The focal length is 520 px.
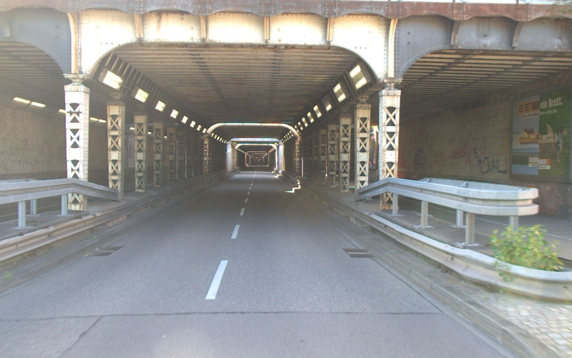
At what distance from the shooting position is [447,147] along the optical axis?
1020 inches

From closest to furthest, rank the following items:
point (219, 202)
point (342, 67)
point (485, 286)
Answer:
point (485, 286) < point (342, 67) < point (219, 202)

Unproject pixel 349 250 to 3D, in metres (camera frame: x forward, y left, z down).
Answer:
(11.06, -1.35, 1.45)

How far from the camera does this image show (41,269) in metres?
8.39

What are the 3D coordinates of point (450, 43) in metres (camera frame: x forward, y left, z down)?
(13.15, -4.20, -3.30)

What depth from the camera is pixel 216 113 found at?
3227 cm

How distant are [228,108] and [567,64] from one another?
1771 cm

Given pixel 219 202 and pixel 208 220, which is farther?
pixel 219 202

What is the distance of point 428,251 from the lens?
845cm

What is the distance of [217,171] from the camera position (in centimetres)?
5345

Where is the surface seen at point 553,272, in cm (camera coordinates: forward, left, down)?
(576, -297, 99)

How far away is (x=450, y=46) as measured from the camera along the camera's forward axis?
13.1 m

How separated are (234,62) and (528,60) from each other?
8329mm

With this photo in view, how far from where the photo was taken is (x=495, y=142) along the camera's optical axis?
20729mm

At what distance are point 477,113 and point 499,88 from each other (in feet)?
7.53

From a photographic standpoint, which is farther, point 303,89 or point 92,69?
point 303,89

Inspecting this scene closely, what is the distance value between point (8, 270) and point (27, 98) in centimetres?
1663

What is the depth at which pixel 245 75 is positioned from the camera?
58.0 feet

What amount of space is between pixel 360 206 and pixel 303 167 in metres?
22.8

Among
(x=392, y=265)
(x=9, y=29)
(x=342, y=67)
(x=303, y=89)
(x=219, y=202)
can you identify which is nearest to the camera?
(x=392, y=265)

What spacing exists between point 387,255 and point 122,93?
1041cm

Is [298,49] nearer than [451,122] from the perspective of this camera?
Yes

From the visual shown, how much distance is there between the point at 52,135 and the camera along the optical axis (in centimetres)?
2644
